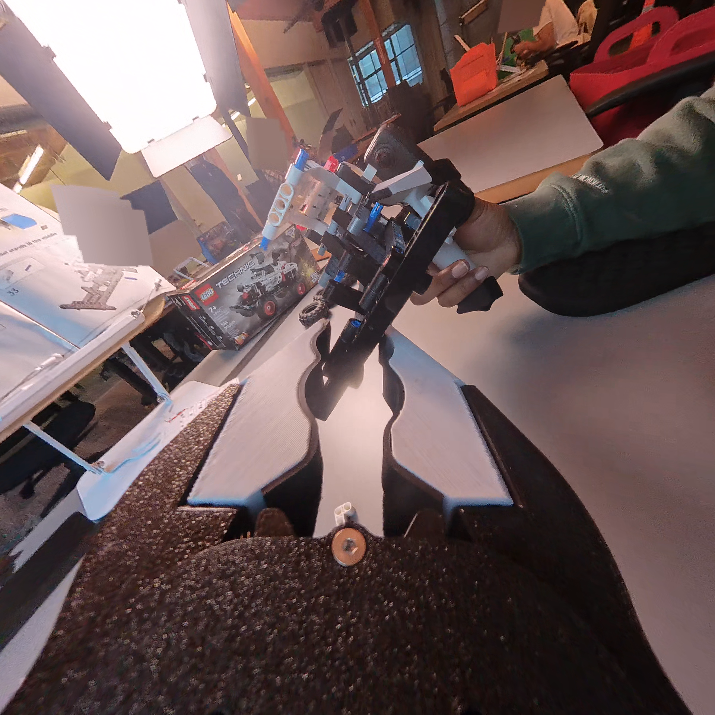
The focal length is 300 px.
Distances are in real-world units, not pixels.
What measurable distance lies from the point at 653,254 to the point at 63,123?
31.11 inches

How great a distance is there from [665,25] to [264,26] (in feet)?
17.712

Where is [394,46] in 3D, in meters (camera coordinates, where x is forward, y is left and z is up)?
(4.774, -0.584, 4.946)

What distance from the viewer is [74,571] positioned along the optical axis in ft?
1.079

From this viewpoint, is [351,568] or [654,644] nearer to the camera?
[351,568]

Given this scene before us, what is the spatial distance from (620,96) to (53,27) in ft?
3.188

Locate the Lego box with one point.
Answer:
(247, 294)

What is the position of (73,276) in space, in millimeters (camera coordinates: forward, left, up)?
(406, 384, 110)

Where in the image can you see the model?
(329,209)

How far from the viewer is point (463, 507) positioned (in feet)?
0.206

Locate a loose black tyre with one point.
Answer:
[311, 315]

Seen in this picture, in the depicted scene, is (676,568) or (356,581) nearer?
(356,581)

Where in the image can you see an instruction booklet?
(77, 270)

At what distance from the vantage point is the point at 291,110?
458.7 centimetres

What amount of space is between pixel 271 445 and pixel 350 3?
585.1 centimetres

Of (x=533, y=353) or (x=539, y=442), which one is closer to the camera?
(x=539, y=442)

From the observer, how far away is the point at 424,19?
14.818 ft

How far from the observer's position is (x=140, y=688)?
38mm

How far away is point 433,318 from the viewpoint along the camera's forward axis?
39.2 centimetres

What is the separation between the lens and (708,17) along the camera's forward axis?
0.594m

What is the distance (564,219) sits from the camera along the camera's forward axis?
0.281 meters
